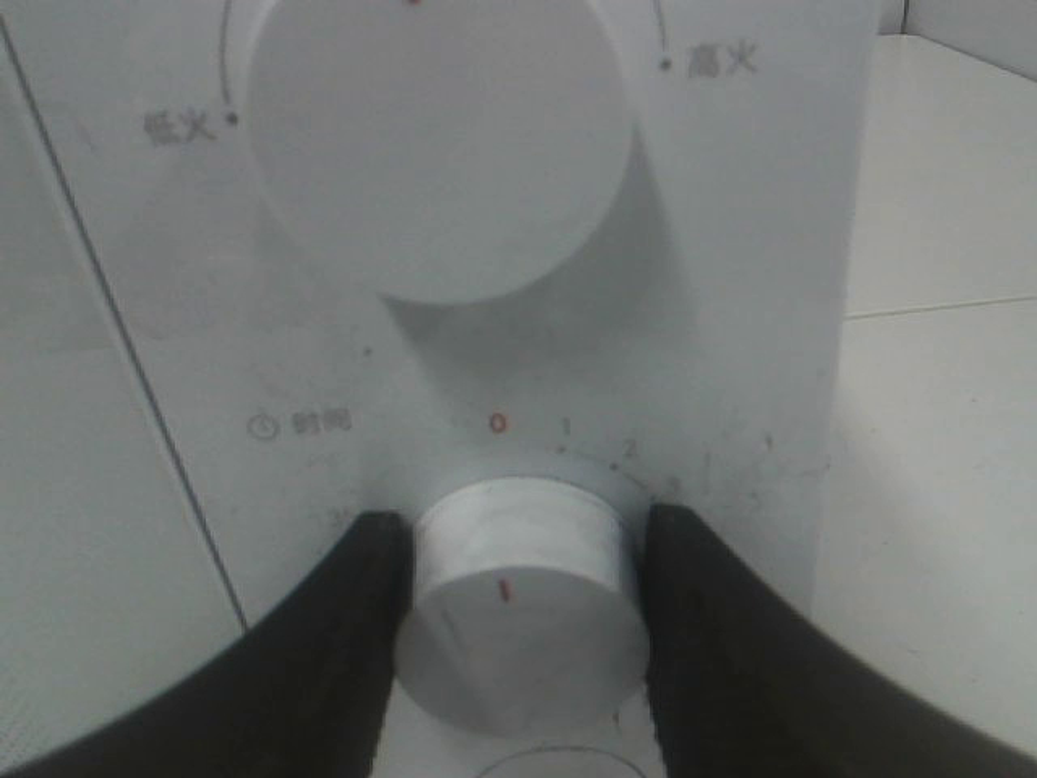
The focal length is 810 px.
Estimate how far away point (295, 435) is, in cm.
11.4
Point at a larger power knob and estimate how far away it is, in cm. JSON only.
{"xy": [436, 148], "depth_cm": 7.7}
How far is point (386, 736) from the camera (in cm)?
14.9
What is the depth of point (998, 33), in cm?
72.6
